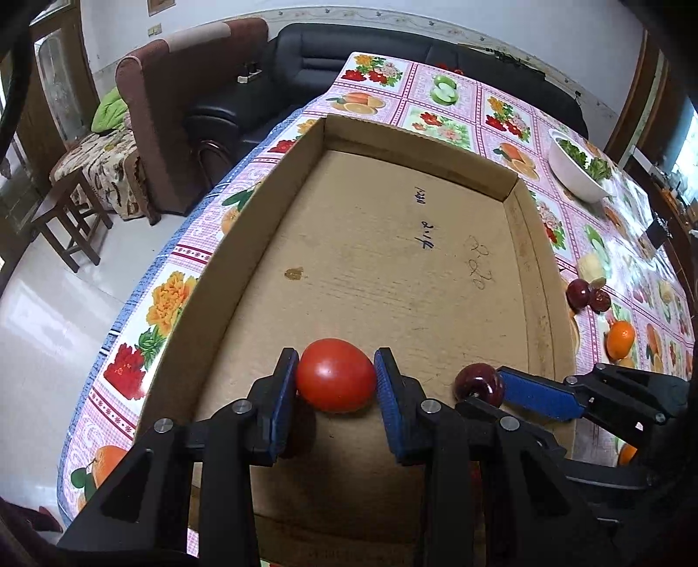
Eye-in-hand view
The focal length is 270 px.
How far away does the cardboard tray at (x=244, y=244) sit from the point where this was shot, in centimetres? Digits only.

14.9

What's the distance to the red tomato at (x=336, y=374) from the camera position, in centimetres? Digits only.

10.1

Find the distance between point (x=372, y=127) and the camera. [centimetres] Digits only.

21.6

Tell which is farther away: point (x=478, y=164) or point (x=369, y=304).

point (x=478, y=164)

In this picture, how far from the camera is point (x=276, y=200), in centimetres? Digits only.

17.6

